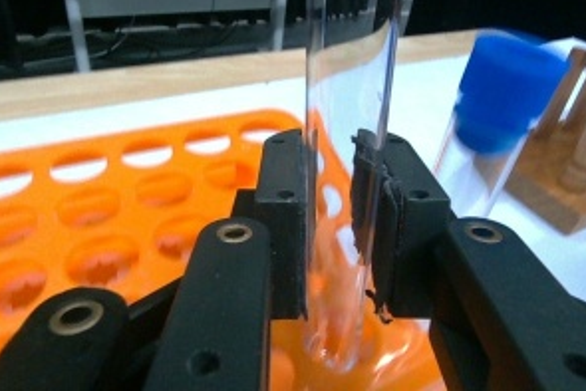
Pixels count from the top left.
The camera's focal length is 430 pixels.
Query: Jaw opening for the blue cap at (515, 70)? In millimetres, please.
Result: 14mm
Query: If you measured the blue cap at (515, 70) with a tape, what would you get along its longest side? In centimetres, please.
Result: 2.1cm
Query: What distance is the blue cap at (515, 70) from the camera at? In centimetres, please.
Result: 6.9cm
